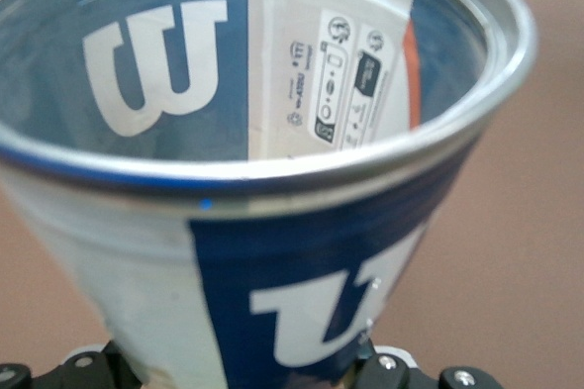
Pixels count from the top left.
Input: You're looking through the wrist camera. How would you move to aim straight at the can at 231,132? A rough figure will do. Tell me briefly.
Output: About 1 cm to the left and 9 cm up.
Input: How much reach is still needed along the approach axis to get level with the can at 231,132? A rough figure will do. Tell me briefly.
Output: Close to 1 cm.
